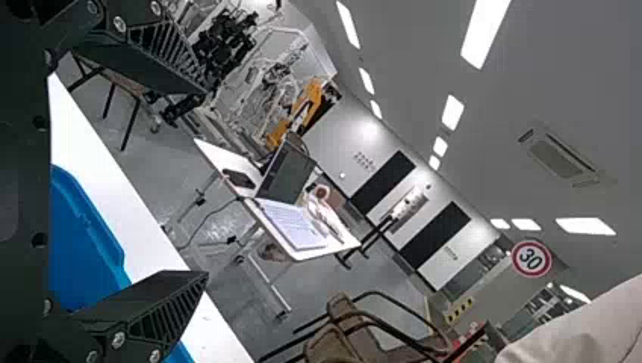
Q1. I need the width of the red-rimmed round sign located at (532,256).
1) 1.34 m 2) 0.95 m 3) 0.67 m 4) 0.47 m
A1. 4

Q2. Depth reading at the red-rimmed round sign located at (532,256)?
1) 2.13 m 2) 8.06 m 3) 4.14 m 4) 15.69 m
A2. 3

